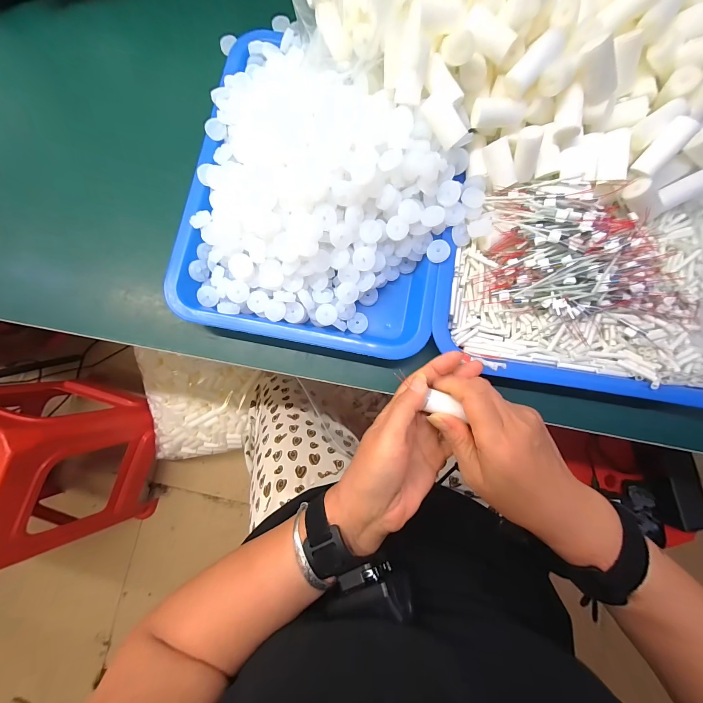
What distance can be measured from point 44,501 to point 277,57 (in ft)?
4.60

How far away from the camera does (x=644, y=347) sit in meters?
0.27

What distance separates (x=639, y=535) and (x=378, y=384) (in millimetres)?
231

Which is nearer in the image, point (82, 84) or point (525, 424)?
point (525, 424)

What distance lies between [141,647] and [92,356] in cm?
126.4

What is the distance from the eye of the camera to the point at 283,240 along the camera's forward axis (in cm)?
27.0

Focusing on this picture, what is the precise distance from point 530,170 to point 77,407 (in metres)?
1.46

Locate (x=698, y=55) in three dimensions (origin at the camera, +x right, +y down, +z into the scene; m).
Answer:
(0.270, -0.230, 0.233)

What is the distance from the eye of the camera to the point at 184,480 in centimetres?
112.7

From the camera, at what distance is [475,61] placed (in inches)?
9.41

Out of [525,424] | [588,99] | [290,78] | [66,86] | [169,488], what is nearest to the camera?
[525,424]

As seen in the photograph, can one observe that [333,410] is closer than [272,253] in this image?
No

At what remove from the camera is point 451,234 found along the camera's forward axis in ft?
0.94

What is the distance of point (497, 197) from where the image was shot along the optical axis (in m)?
0.29

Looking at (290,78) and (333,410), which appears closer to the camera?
(290,78)

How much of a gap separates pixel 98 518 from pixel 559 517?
1111mm

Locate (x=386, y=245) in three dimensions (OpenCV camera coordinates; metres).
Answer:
(0.034, -0.104, 0.294)

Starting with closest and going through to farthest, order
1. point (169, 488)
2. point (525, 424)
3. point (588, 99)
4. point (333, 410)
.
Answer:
point (525, 424), point (588, 99), point (333, 410), point (169, 488)

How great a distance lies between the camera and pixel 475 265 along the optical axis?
11.64 inches

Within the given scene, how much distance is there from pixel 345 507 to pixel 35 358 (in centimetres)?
142.3

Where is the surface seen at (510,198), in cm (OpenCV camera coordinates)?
(15.1, -14.6, 28.6)

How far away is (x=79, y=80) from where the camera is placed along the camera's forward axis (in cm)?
37.1

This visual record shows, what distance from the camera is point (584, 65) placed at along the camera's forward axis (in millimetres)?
233
